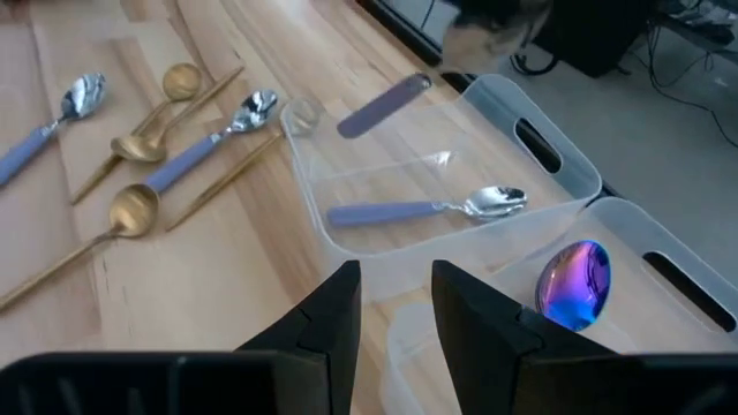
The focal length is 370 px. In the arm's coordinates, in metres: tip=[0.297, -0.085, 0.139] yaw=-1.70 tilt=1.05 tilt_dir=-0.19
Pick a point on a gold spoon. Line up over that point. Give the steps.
Gold spoon: at (134, 208)
Spot straight below the gripper: (359, 396)
Error right in the picture ≈ -0.165 m
Error up in the picture ≈ 0.115 m
Picture right, in the arm's axes = (cos(yaw), sin(yaw)) = (cos(-1.70), sin(-1.70)) = (-0.129, -0.992)
Picture up, in the arm's axes = (-sin(yaw), cos(yaw)) = (0.992, -0.129)
Move = error right * picture right + error up * picture up = -0.165 * (-0.129, -0.992) + 0.115 * (0.992, -0.129) = (0.135, 0.149) m
Goal = tip + move = (0.297, -0.085) + (0.135, 0.149) = (0.432, 0.064) m
Length of the move = sqrt(0.135^2 + 0.149^2) = 0.201 m
Lined up before moving (within 0.02 m)? 0.201 >= 0.02, so no
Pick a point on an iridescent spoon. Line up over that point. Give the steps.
Iridescent spoon: at (572, 288)
Spot straight below the gripper: (359, 396)
Error right in the picture ≈ 0.136 m
Error up in the picture ≈ 0.060 m
Picture right, in the arm's axes = (cos(yaw), sin(yaw)) = (cos(-1.70), sin(-1.70)) = (-0.129, -0.992)
Picture up, in the arm's axes = (-sin(yaw), cos(yaw)) = (0.992, -0.129)
Move = error right * picture right + error up * picture up = 0.136 * (-0.129, -0.992) + 0.060 * (0.992, -0.129) = (0.042, -0.143) m
Goal = tip + move = (0.297, -0.085) + (0.042, -0.143) = (0.339, -0.228) m
Length of the move = sqrt(0.042^2 + (-0.143)^2) = 0.149 m
Lined up before moving (within 0.02 m)? 0.149 >= 0.02, so no
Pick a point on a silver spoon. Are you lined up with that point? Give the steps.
Silver spoon: at (496, 202)
Spot straight below the gripper: (359, 396)
Error right in the picture ≈ 0.108 m
Error up in the picture ≈ 0.144 m
Picture right, in the arm's axes = (cos(yaw), sin(yaw)) = (cos(-1.70), sin(-1.70)) = (-0.129, -0.992)
Picture up, in the arm's axes = (-sin(yaw), cos(yaw)) = (0.992, -0.129)
Move = error right * picture right + error up * picture up = 0.108 * (-0.129, -0.992) + 0.144 * (0.992, -0.129) = (0.129, -0.126) m
Goal = tip + move = (0.297, -0.085) + (0.129, -0.126) = (0.426, -0.211) m
Length of the move = sqrt(0.129^2 + (-0.126)^2) = 0.180 m
Lined up (within 0.02 m)? 0.180 >= 0.02, so no
